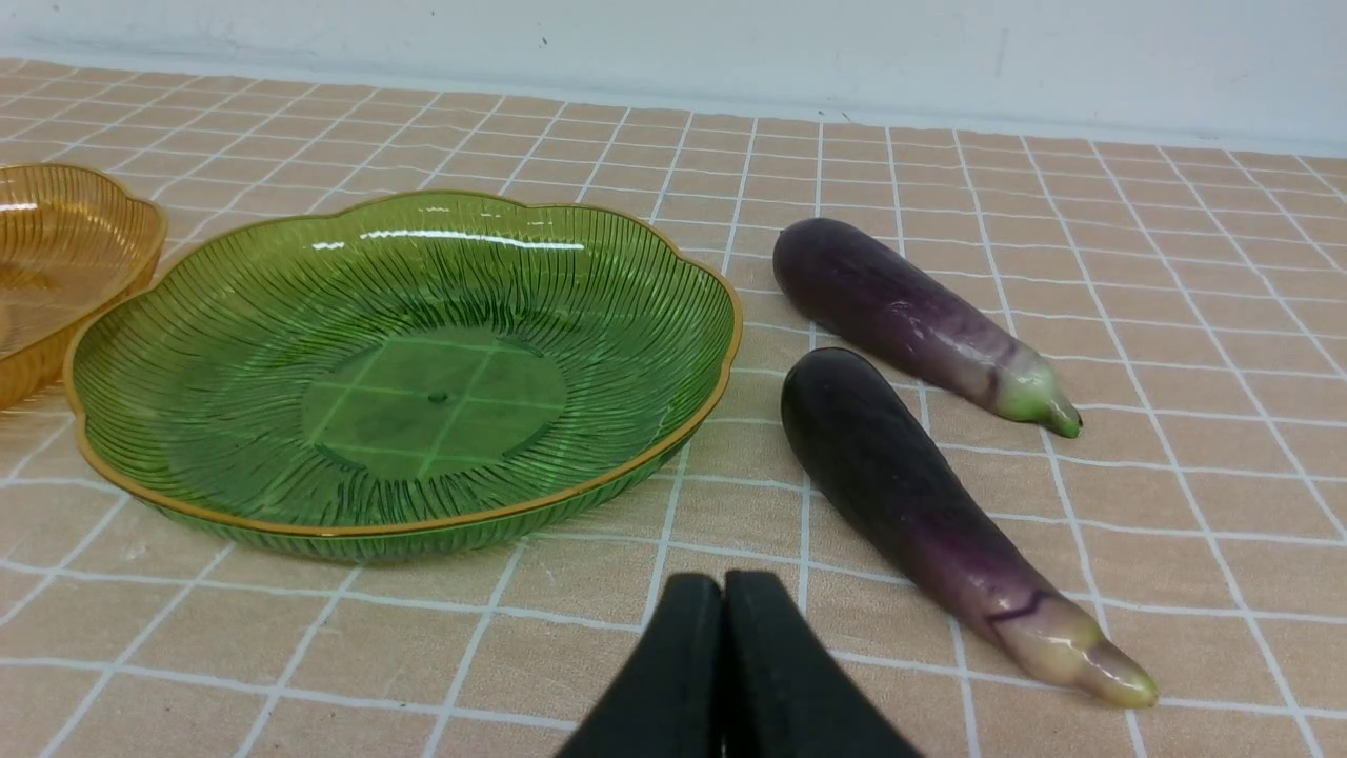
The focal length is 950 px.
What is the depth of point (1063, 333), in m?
0.469
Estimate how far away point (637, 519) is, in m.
0.343
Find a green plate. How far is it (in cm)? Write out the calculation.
Pixel: (159, 420)
Edges: (78, 439), (741, 313)
Size in pixels = sqrt((741 - 78)^2 + (439 - 313)^2) = 675 px
Actual size: about 23.4 cm
Distance from the camera = focal length * actual size / size in pixels = 950 * 23.4 / 675 = 32.9 cm
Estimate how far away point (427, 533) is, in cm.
29.8
